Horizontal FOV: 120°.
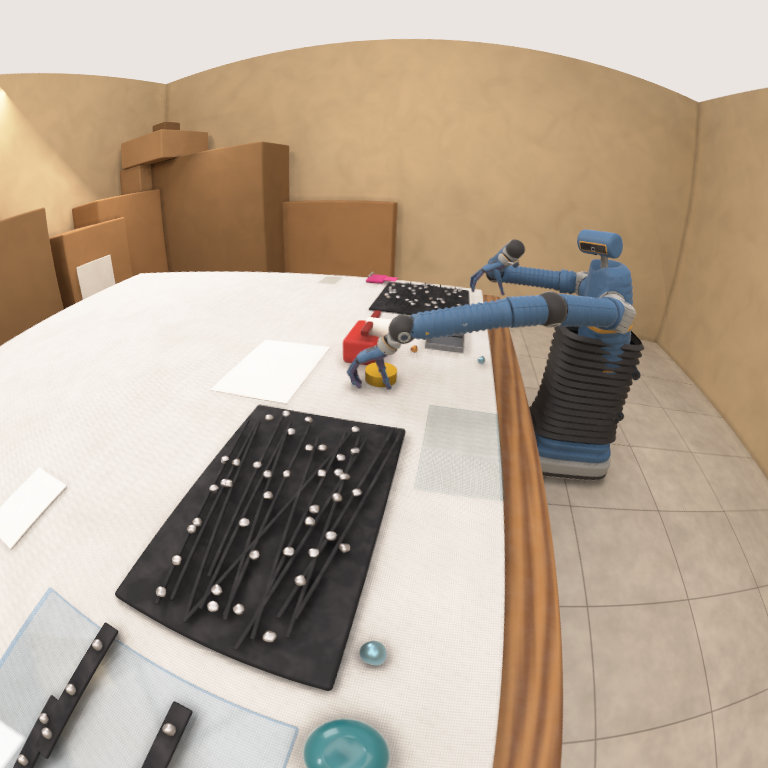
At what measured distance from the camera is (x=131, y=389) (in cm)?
113.7

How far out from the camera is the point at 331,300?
78.04 inches

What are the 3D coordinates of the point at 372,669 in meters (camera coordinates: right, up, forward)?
(-0.019, -0.465, 0.468)

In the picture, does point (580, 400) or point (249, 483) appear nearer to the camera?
point (249, 483)

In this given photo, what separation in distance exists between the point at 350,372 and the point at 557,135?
146.93 inches

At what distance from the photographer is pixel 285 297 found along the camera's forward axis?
6.635 ft

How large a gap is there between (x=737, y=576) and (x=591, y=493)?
1.082 m

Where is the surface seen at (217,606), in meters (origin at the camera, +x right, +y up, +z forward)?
(-0.286, -0.383, 0.502)

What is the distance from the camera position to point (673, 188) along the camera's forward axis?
2.840 meters

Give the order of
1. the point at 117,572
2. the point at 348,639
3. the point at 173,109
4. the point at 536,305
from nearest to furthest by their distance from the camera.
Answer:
the point at 348,639 < the point at 117,572 < the point at 536,305 < the point at 173,109

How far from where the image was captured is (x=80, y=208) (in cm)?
264.0

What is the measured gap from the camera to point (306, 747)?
0.310m

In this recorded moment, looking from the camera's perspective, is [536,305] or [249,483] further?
[536,305]

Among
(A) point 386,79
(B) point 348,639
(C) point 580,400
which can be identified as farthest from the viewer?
(A) point 386,79

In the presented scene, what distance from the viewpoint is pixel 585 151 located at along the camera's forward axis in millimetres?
2966

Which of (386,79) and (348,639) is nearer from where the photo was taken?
(348,639)

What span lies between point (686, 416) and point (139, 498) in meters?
3.637

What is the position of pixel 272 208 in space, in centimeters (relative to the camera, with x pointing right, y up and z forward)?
(-121.9, 191.8, 355.2)

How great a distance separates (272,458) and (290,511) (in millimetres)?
163

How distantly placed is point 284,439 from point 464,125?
382.0 centimetres

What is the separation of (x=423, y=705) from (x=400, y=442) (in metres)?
0.643

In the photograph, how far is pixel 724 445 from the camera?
6.714ft

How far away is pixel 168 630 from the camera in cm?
47.3
